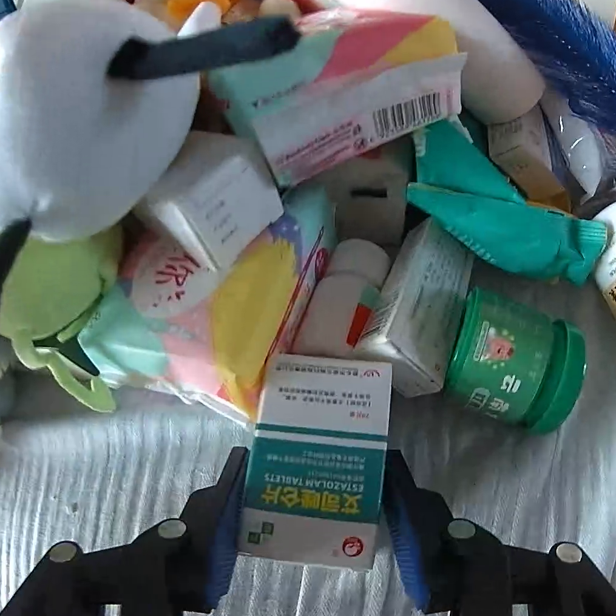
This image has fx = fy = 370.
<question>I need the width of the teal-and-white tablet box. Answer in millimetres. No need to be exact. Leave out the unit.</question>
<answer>35</answer>
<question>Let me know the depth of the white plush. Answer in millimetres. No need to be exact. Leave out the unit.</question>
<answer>47</answer>
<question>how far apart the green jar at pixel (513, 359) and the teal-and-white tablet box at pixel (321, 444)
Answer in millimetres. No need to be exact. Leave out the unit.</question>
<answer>59</answer>
